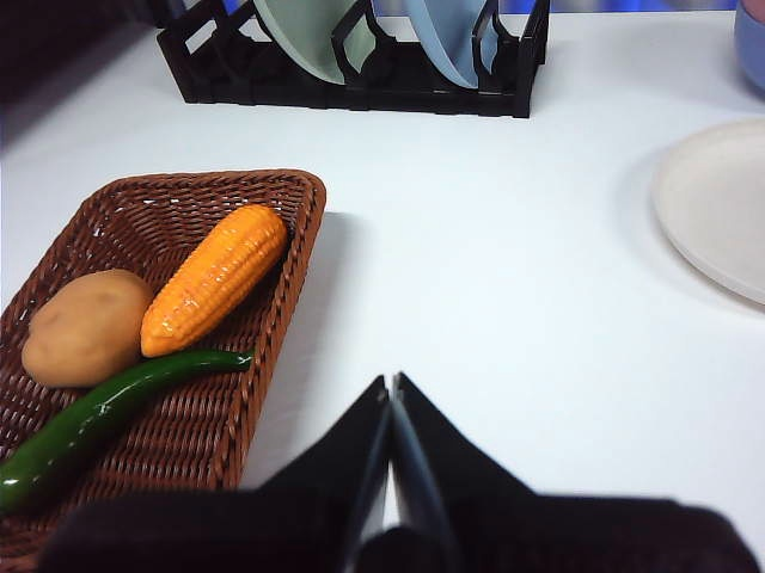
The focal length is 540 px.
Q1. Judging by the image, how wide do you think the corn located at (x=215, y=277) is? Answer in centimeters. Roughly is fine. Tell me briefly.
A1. The corn located at (x=215, y=277) is roughly 4 cm across.

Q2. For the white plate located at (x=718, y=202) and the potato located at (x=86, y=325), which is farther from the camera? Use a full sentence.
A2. Comparing the potato located at (x=86, y=325) and the white plate located at (x=718, y=202), the more distant object is the white plate.

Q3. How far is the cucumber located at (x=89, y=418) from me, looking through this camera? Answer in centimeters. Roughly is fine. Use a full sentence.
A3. Measured from the camera, the cucumber located at (x=89, y=418) is 30 cm away.

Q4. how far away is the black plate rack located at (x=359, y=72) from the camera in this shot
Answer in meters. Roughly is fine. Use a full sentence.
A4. From the viewpoint of this photo, the black plate rack located at (x=359, y=72) is 0.57 m away.

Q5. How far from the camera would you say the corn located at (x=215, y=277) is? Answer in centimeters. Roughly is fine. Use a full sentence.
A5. From the viewpoint of this photo, the corn located at (x=215, y=277) is 34 cm away.

